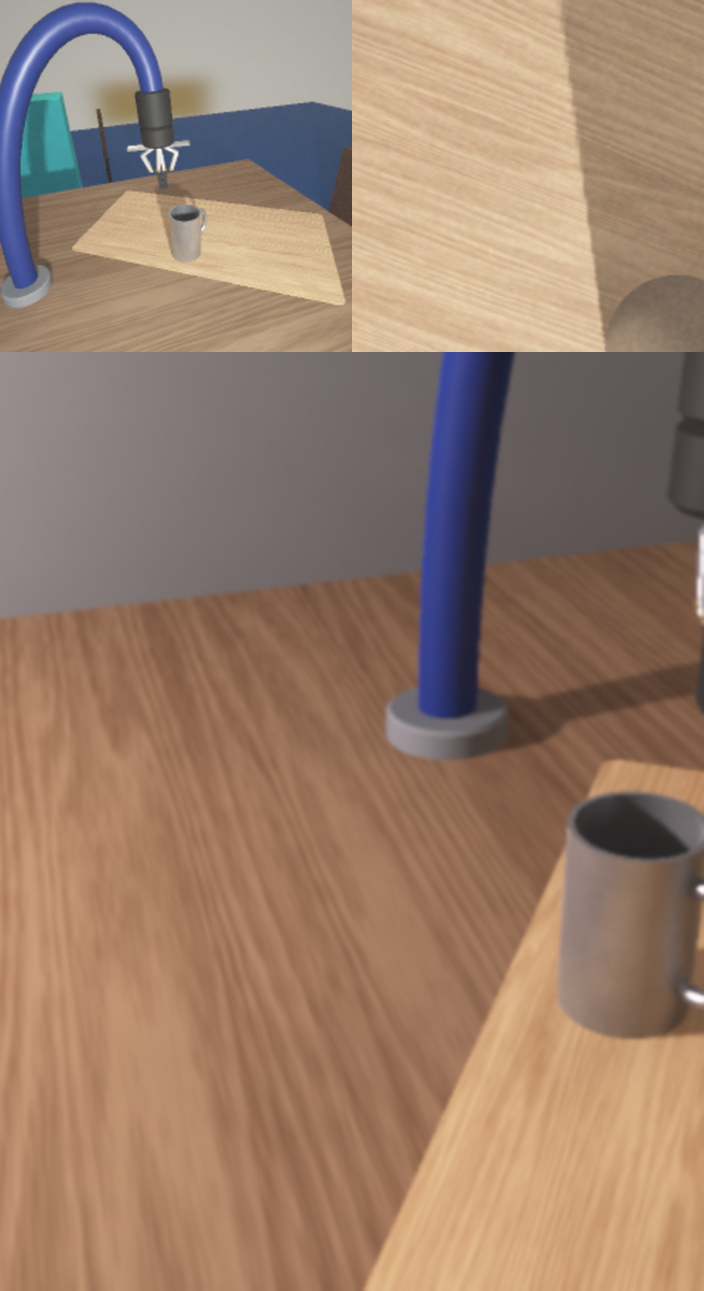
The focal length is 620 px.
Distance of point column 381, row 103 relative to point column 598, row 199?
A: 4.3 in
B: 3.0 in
A
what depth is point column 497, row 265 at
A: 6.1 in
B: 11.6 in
B
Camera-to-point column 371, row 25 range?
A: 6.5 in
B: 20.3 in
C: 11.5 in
C
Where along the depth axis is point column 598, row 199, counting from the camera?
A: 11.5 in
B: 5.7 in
A
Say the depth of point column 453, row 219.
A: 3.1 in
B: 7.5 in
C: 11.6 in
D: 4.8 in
C
